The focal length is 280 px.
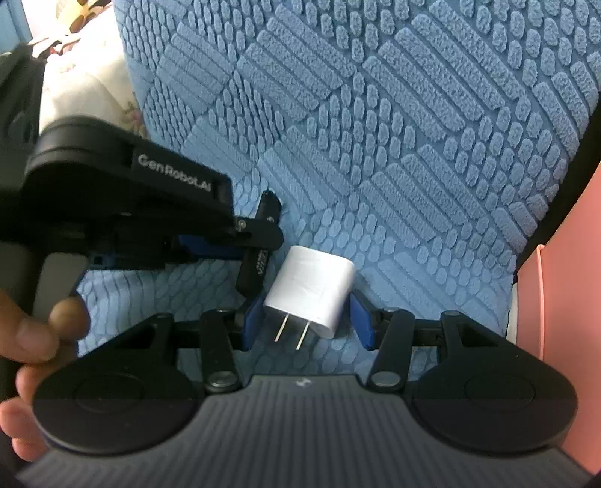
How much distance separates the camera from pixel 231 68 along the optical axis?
6.90 inches

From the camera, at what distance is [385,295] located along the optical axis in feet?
0.54

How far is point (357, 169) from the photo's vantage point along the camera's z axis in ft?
0.60

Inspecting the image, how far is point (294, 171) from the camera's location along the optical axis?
0.694ft

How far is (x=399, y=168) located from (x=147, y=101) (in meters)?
0.26

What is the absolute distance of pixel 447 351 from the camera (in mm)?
65

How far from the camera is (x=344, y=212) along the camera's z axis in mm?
200

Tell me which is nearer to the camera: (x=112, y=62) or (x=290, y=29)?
(x=290, y=29)

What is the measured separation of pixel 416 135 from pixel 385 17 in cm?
7.2

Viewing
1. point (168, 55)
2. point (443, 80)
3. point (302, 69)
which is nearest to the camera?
point (443, 80)

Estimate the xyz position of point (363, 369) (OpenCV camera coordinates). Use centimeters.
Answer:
(3.1, 7.1, 13.7)

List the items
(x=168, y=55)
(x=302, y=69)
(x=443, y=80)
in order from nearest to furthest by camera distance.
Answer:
(x=443, y=80) → (x=302, y=69) → (x=168, y=55)

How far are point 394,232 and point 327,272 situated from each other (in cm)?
7.4

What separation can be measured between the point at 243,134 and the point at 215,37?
3.39 inches

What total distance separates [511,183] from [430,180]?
5.3cm

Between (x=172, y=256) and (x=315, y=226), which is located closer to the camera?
(x=172, y=256)

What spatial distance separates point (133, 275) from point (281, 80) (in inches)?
7.17

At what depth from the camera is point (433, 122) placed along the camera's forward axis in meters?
0.14

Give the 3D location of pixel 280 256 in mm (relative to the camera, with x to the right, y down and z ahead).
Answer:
(-18, 12, 190)

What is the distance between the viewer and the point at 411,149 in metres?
0.15

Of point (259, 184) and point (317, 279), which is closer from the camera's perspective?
point (317, 279)

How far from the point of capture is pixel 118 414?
38 millimetres

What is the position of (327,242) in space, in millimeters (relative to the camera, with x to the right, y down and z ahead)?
(15, 2, 192)
